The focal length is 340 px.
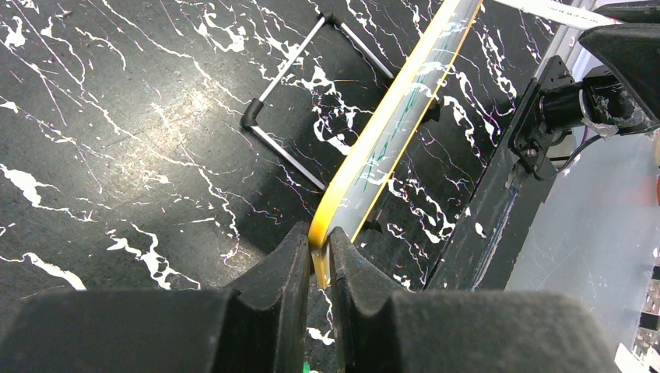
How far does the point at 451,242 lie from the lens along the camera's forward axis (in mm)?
406

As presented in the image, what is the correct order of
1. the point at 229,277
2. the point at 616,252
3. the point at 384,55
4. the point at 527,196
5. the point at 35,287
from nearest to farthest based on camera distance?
the point at 35,287
the point at 229,277
the point at 384,55
the point at 527,196
the point at 616,252

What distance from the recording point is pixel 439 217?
0.398 metres

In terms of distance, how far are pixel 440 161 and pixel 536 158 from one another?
0.185 metres

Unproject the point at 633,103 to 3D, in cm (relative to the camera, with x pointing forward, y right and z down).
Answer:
(38.3, 35.6, -9.9)

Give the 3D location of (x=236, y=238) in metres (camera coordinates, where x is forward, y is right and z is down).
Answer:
(0.285, -0.074, 0.042)

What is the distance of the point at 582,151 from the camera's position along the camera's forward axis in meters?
0.559

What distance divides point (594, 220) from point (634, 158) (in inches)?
8.03

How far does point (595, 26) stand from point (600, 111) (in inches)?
11.23

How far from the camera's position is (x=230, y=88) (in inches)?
11.41

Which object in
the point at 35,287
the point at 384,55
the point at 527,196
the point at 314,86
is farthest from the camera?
the point at 527,196

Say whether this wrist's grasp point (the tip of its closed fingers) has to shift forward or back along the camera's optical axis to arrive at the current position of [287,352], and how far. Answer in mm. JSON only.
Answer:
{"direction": "back", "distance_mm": 81}

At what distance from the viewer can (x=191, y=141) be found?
272mm

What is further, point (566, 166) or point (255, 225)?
point (566, 166)

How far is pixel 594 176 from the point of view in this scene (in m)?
0.574

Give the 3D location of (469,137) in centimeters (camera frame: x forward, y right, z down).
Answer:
(43.1, 18.7, -6.8)

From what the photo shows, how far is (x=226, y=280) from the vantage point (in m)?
0.280

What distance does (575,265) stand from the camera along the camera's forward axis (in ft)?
1.747

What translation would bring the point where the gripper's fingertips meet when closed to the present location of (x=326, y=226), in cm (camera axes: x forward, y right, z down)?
(-3.7, 0.3, -0.5)

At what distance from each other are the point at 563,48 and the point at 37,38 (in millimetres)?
678

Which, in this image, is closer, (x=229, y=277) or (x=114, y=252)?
(x=114, y=252)

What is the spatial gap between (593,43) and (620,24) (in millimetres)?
14

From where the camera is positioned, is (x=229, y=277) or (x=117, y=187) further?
(x=229, y=277)

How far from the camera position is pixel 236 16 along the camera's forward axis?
0.968ft

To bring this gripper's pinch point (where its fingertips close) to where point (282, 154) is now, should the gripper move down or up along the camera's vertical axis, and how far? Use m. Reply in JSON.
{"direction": "up", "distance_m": 0.050}

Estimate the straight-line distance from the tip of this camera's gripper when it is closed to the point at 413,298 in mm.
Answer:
117

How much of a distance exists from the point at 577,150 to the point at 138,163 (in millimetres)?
608
